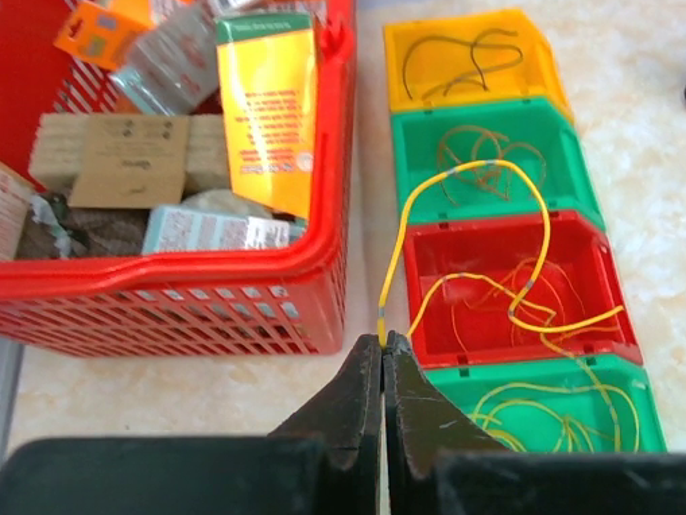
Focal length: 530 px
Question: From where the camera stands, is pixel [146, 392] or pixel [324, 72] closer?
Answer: pixel [324, 72]

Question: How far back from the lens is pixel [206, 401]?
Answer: ~464 millimeters

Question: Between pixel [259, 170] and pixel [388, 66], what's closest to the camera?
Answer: pixel [259, 170]

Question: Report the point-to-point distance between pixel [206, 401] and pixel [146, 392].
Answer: ~58 millimeters

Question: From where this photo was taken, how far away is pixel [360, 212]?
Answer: ~531 millimeters

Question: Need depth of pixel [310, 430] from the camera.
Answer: ~80 millimeters

